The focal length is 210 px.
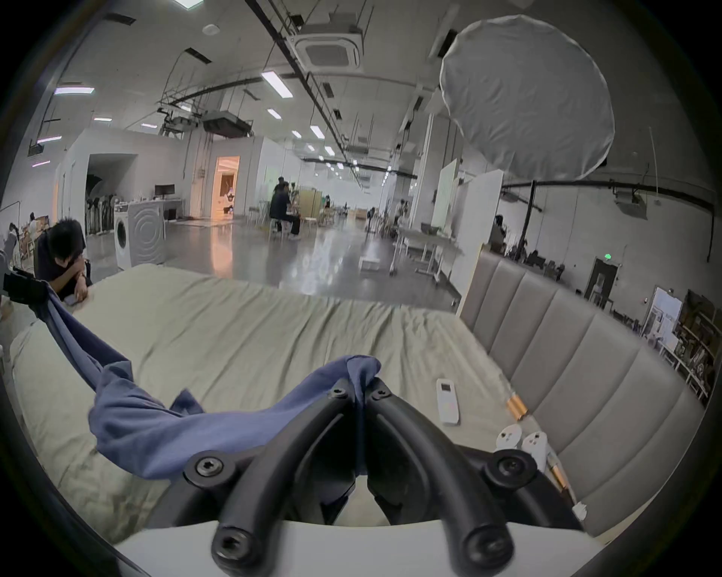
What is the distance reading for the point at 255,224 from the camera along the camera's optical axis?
18.048ft

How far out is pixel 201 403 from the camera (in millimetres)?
335

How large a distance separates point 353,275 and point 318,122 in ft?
20.255

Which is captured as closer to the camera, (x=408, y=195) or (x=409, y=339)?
(x=409, y=339)

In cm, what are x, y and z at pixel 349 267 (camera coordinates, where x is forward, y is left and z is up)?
(330.1, 18.5, 33.1)

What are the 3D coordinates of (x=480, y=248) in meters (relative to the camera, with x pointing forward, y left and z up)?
(0.900, -0.565, 0.192)

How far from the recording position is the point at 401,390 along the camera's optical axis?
0.512m

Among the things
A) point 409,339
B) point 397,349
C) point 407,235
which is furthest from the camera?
point 407,235

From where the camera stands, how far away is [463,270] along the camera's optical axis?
279.5 cm

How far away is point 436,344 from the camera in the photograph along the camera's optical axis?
29.45 inches

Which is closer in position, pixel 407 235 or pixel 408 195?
pixel 407 235

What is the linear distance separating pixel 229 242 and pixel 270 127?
5167mm

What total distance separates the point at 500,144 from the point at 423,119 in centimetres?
631.8

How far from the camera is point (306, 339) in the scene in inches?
25.53

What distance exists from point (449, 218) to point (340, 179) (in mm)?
4680

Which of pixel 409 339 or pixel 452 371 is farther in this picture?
pixel 409 339

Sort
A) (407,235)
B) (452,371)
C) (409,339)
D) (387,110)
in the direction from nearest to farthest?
(452,371)
(409,339)
(407,235)
(387,110)

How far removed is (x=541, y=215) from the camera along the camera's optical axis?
19.570ft

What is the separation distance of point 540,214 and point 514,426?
9165 millimetres

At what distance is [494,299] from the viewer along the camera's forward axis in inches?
28.96

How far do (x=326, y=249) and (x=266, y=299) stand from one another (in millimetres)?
3476

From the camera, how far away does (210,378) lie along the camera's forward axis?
0.405m

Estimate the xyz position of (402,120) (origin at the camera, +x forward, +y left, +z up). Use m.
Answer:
(5.484, -1.355, 5.514)
